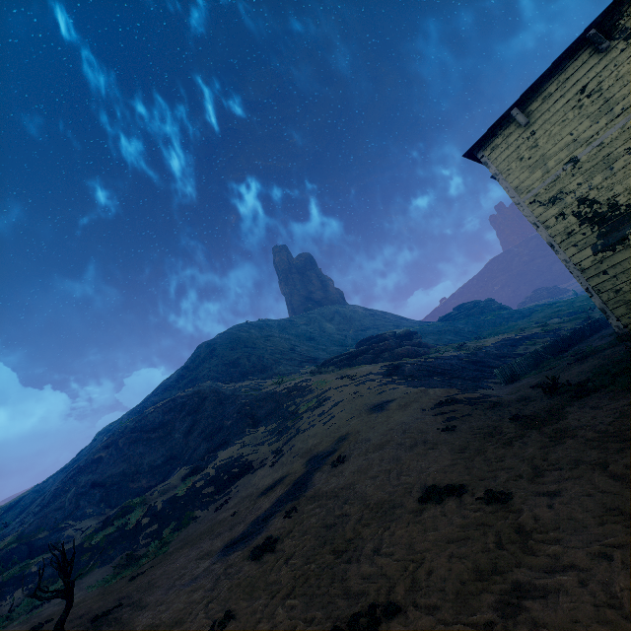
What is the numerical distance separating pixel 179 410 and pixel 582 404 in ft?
92.5

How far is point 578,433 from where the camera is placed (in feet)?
18.7

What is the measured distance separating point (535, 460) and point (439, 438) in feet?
12.6

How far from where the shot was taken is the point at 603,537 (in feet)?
9.51

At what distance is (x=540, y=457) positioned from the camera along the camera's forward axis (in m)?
5.32

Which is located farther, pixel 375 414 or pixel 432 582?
pixel 375 414

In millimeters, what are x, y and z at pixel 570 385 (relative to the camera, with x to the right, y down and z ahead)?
(7920, 2191, 9805)

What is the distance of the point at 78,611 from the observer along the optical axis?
9.04 m

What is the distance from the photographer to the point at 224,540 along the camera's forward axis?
29.3ft

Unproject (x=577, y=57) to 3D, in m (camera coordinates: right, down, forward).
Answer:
(6.01, -5.92, 7.24)

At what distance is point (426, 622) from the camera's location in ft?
8.85

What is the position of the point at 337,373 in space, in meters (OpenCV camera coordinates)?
(1.78, 4.64, 25.36)

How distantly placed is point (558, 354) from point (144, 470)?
3148 centimetres

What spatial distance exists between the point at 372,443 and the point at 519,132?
9963 millimetres

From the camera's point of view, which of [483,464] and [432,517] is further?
[483,464]

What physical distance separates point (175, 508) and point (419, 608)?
1706 centimetres

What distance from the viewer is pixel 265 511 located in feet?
31.1

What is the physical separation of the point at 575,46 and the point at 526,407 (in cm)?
921

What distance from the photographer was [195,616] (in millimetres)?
5000

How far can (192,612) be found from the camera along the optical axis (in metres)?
5.22

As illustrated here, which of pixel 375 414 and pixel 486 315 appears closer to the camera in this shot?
pixel 375 414

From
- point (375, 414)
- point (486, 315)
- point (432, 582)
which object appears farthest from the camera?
point (486, 315)

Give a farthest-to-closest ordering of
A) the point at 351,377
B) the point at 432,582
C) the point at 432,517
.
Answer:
the point at 351,377 → the point at 432,517 → the point at 432,582
